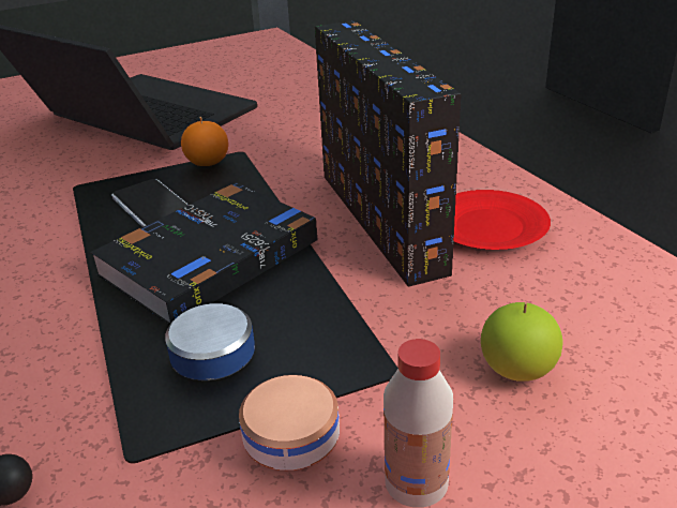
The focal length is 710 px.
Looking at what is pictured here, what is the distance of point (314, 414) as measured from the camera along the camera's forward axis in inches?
23.45

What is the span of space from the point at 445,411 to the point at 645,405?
236mm

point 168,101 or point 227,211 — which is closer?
point 227,211

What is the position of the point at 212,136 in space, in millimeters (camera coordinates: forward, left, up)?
(1045, 185, 173)

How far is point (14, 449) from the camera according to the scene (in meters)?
0.63

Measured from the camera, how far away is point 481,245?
0.84m

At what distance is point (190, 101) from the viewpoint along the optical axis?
1.29 metres

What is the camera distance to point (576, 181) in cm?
230.0

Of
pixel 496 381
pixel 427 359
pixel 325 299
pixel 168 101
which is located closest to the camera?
pixel 427 359

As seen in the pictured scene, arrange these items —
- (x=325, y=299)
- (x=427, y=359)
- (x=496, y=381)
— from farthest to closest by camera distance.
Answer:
1. (x=325, y=299)
2. (x=496, y=381)
3. (x=427, y=359)

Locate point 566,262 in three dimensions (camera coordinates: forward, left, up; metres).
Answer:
(0.831, -0.267, -0.009)

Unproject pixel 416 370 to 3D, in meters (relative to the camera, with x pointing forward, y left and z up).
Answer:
(0.494, -0.054, -0.081)

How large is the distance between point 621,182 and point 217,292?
183.9 cm

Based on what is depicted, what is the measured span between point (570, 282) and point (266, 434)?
0.40 m

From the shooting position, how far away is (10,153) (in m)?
1.16

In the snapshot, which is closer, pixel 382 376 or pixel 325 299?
pixel 382 376

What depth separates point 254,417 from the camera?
59.6 centimetres

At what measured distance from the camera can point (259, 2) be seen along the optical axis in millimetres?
2668

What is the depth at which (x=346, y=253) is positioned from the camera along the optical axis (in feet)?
2.85

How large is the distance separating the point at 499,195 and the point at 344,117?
234mm

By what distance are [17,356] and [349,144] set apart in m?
0.45

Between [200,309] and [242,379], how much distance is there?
0.09 metres

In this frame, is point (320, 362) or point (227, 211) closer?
point (320, 362)
